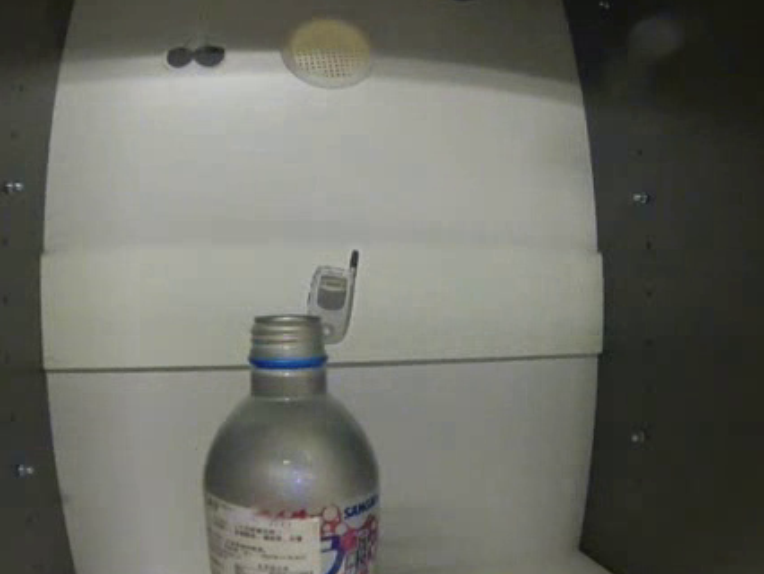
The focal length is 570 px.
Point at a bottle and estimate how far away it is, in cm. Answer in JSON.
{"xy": [289, 460], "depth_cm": 16.5}
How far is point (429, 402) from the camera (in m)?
0.335
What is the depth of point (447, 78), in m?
0.325
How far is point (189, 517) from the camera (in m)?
0.321
